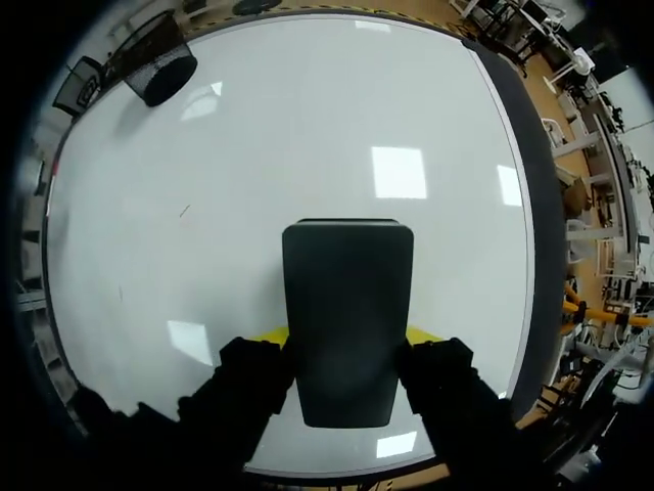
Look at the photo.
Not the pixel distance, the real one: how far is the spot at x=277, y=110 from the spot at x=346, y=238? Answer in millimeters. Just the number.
146
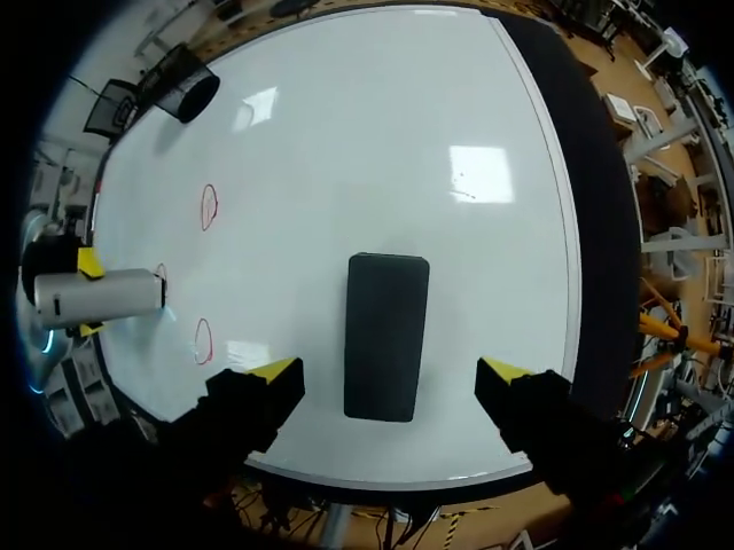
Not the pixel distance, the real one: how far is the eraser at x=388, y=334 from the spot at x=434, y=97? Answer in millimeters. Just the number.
198
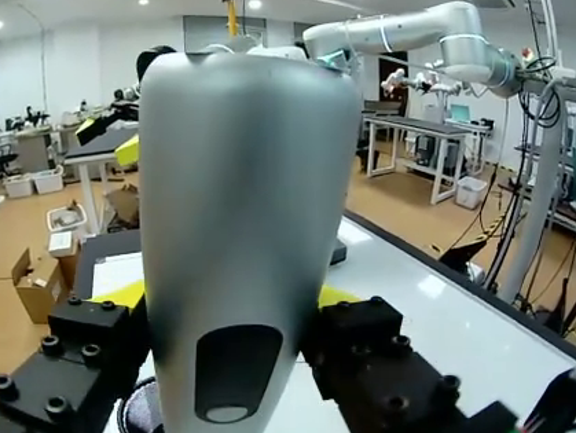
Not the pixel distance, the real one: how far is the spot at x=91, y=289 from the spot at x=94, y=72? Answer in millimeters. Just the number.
4828
